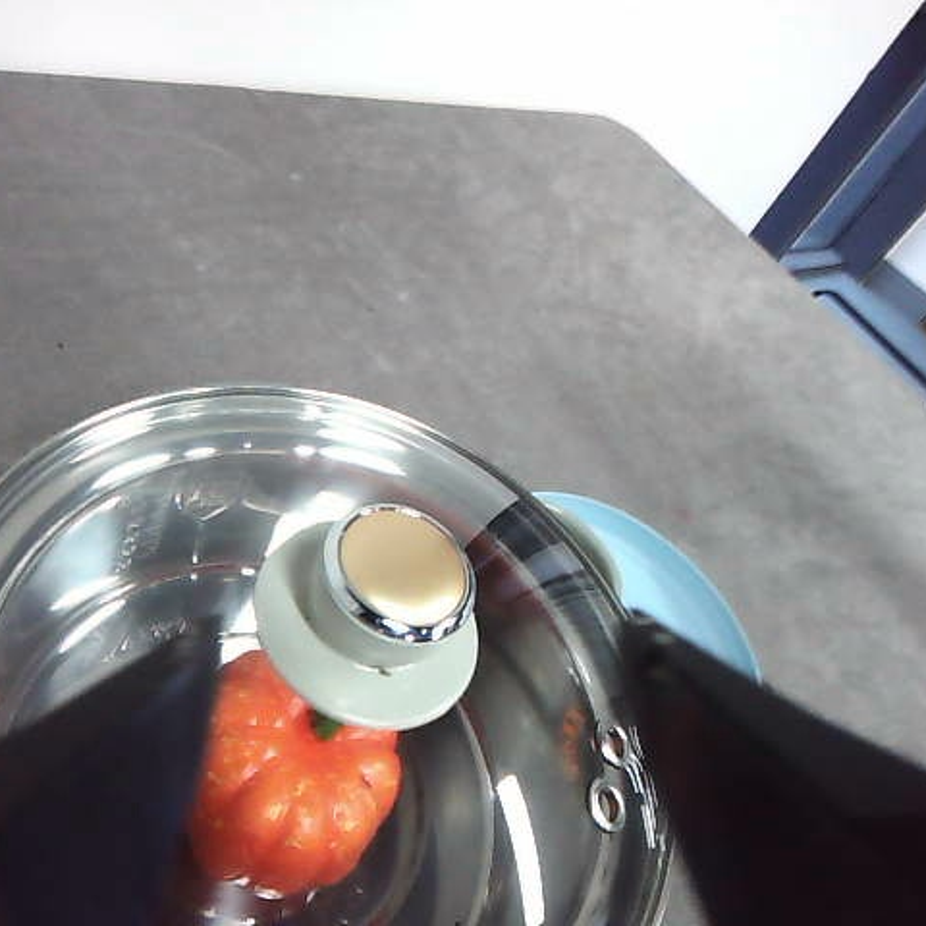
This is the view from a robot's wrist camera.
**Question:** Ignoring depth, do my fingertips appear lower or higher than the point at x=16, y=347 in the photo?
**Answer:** lower

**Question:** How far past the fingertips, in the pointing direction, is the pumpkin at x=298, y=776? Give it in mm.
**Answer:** 118

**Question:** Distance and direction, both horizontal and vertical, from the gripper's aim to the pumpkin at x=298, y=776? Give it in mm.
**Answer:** left: 41; down: 124

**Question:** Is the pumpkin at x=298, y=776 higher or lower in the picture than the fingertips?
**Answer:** lower

